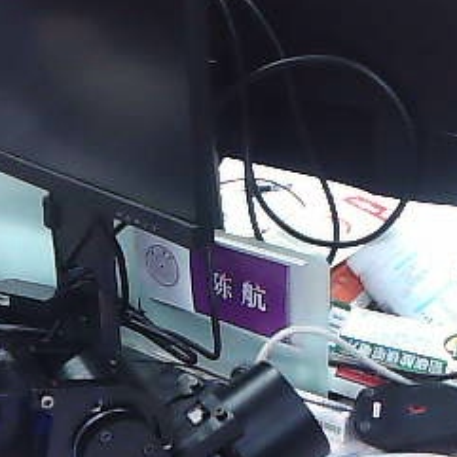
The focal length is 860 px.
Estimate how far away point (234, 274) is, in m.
0.774
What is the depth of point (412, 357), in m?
0.770
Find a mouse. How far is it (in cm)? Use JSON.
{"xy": [431, 416], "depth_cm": 72.4}
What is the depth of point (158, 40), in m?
0.484
